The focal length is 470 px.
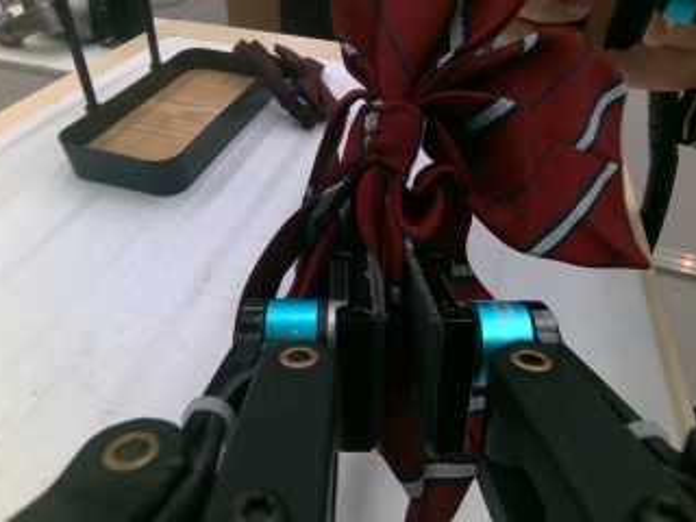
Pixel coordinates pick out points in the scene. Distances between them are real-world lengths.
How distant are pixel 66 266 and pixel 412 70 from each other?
0.880 feet

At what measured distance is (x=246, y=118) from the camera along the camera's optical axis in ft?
1.367

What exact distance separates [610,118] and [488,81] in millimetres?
28

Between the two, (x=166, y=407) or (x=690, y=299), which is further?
(x=690, y=299)

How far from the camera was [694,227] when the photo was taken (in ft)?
4.825

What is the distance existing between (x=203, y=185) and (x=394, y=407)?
300mm

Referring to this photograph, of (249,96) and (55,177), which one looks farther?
(249,96)

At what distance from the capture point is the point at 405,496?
0.199m

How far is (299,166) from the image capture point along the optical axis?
0.377 meters

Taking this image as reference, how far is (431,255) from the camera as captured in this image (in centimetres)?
9.6

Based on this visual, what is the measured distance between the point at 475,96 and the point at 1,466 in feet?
0.780

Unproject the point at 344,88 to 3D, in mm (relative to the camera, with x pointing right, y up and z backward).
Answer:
(-4, 178, -487)

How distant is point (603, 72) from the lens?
103 mm

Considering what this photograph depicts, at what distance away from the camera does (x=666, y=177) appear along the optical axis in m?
0.300

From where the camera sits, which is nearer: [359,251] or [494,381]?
[494,381]

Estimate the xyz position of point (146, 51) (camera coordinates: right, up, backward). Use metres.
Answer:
(-0.231, 0.241, -0.535)

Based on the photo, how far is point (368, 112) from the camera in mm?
96

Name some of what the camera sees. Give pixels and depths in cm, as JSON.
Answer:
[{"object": "knot", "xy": [392, 148], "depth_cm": 9.3}]
